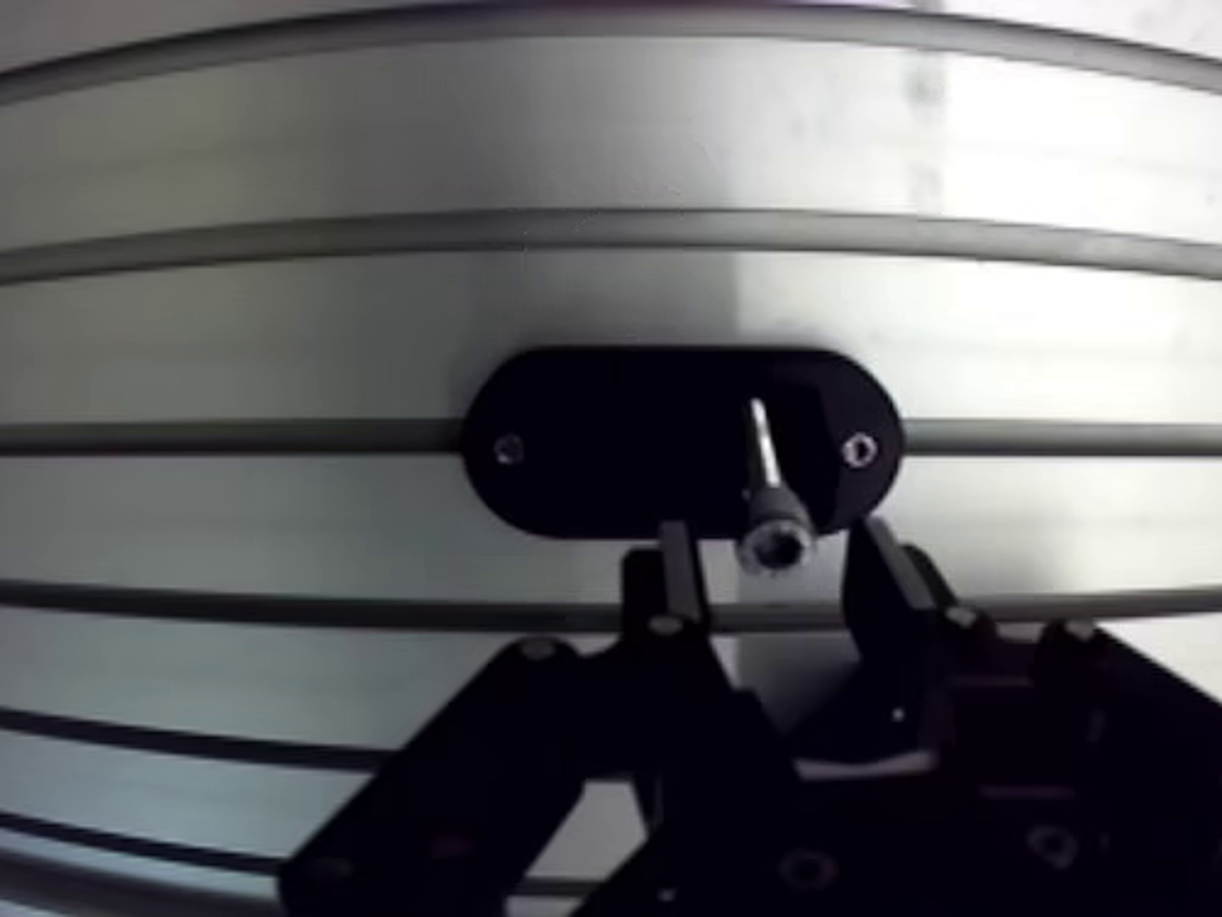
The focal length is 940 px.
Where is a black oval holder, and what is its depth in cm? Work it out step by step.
Pixel: (606, 445)
Endpoints: (462, 442), (903, 442)
Size in the image = 903 - 462 = 441 px
Real size ≈ 10.4 cm
Depth = focal length · real size / size in the image = 940 · 10.4 / 441 = 22.2 cm
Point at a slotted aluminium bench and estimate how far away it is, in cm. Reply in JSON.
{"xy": [191, 318], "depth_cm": 21.9}
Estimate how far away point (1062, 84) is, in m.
0.19
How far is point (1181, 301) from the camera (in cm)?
21.0
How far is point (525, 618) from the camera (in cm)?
24.8
